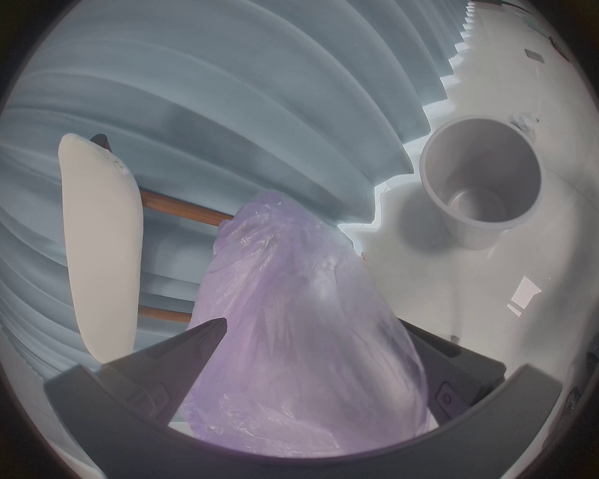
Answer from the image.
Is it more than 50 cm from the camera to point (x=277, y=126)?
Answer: no
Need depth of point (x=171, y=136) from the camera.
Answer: 22.4 cm
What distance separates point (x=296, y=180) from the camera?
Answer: 32.5 cm
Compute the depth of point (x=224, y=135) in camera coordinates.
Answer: 22.3 cm
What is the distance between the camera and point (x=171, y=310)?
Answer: 34.0 cm
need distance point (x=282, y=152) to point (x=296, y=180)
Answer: 6.8 cm
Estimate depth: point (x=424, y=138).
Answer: 39.6 cm
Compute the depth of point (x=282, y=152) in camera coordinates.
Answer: 27.4 cm
